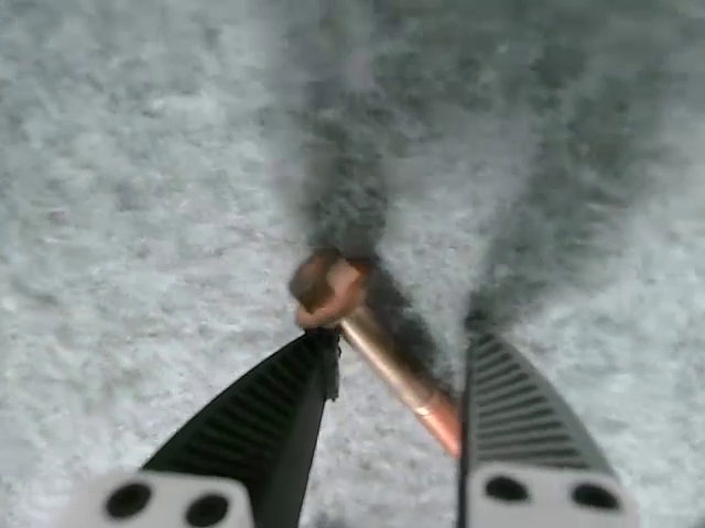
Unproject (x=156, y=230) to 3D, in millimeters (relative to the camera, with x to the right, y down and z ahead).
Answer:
(-47, -8, 118)

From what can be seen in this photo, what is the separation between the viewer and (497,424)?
89 millimetres

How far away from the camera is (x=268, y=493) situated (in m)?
0.080

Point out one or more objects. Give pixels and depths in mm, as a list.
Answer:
- bolt [387, 366]: 120 mm
- bench [132, 166]: 111 mm

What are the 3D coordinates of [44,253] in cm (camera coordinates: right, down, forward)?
(-7.8, -0.3, 12.6)

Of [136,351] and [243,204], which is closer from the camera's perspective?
[243,204]

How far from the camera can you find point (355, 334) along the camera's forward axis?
0.118 metres

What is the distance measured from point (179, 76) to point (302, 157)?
0.029m

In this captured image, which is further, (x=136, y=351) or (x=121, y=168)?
(x=136, y=351)

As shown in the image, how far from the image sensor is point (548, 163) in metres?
0.103

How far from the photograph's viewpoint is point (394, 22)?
9.4 cm

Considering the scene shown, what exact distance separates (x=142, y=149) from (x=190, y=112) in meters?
0.015

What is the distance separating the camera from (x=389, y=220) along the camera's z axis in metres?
0.115

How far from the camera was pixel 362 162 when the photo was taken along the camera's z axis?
0.355 feet

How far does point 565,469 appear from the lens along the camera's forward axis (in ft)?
0.251

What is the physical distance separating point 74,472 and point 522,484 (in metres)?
0.155

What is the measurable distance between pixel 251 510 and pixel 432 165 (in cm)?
7.4

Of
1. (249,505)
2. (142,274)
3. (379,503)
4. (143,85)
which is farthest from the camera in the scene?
(379,503)
